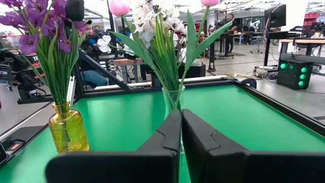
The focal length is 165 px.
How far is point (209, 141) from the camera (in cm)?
6.4
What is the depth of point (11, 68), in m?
0.70
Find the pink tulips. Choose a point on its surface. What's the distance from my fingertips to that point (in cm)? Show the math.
Where the fingertips would meet: at (177, 118), depth ≈ 10.9 cm
Pink tulips: at (120, 7), depth ≈ 25.5 cm
Ahead = object depth - fingertip depth = 25.5 - 10.9 = 14.6 cm
Right of the fingertips ≈ -7.5 cm
Down from the fingertips ≈ -14.7 cm
Straight-line distance = sqrt(ahead^2 + right^2 + down^2) = sqrt(14.6^2 + (-7.5)^2 + (-14.7)^2) = 22.0 cm
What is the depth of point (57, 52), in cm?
29.7
